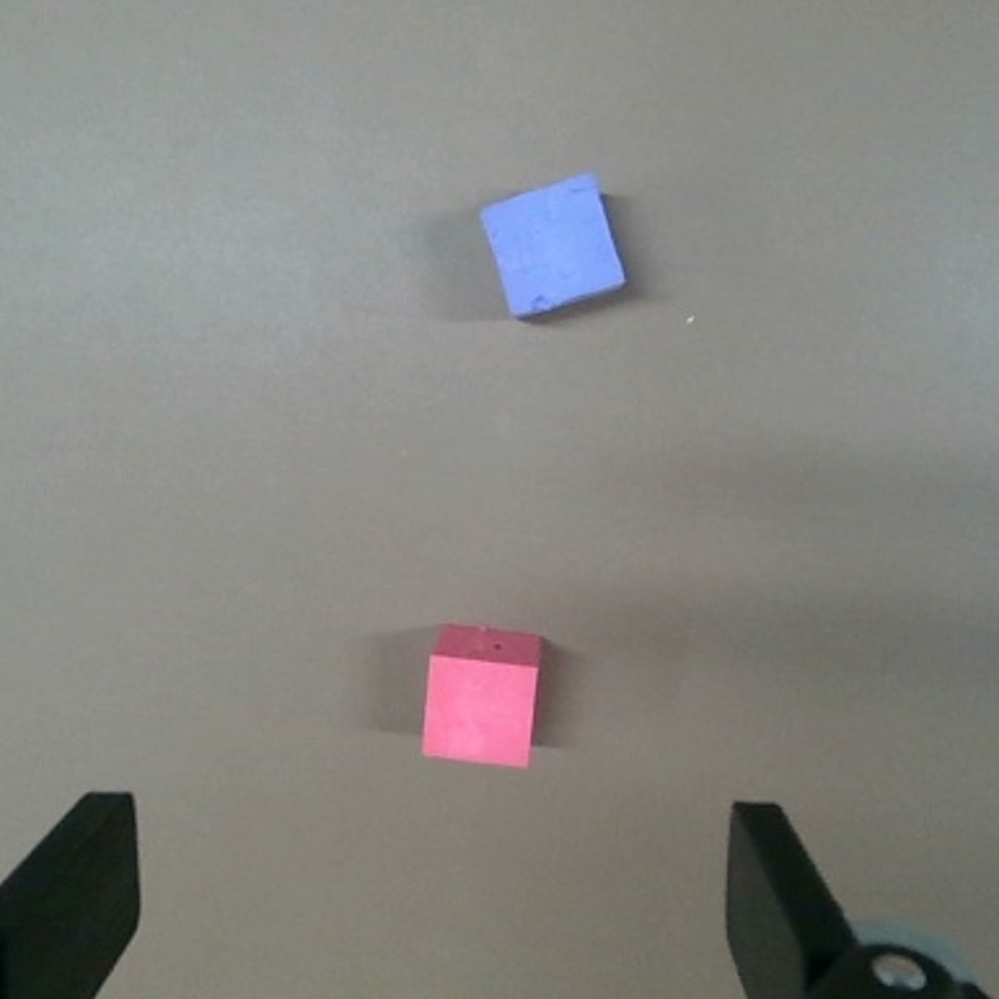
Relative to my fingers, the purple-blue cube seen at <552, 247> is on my right.
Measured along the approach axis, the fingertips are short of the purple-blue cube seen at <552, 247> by 0.367 metres.
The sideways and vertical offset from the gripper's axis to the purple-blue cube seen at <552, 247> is 0.038 metres to the right and 0.150 metres up.
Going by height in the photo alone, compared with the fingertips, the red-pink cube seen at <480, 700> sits higher.
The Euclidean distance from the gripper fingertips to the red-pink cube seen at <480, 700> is 0.392 metres.
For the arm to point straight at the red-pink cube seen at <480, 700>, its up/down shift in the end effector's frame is 0.093 metres down.
